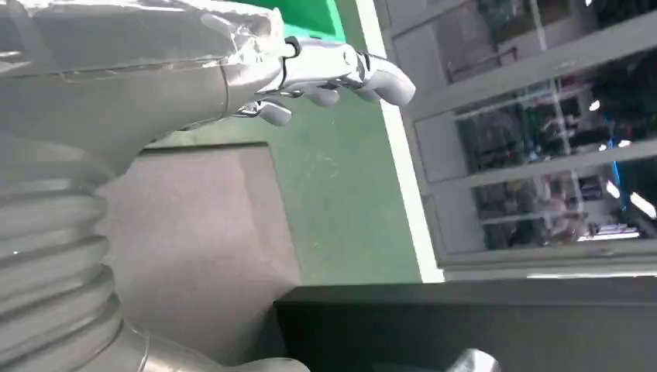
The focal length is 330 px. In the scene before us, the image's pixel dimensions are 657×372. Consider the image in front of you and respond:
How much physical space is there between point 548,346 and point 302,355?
0.647 ft

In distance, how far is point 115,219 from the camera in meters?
0.22

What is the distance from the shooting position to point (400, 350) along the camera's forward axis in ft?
0.79

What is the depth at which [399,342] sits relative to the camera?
0.791ft

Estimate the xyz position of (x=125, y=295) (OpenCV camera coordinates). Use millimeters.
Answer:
(-135, 70, 212)

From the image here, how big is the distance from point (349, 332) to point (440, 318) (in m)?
0.08

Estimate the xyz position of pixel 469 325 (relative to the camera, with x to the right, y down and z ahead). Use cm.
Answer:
(8.7, 8.8, 21.2)

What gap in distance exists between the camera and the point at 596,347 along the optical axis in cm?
17.6

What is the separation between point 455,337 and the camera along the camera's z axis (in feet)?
0.71

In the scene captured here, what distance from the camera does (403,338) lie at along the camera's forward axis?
239 mm

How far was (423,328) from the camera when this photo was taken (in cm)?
22.9

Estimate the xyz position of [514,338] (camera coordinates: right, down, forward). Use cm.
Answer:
(10.9, 9.1, 19.8)

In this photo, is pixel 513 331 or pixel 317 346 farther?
pixel 317 346

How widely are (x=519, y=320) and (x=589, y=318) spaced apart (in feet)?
0.11

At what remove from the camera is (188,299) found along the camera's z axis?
0.25m

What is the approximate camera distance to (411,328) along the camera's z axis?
0.23 meters

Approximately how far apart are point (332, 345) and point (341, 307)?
1.48 inches

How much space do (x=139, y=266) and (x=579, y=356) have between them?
10.75 inches

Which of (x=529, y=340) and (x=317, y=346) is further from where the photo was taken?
(x=317, y=346)
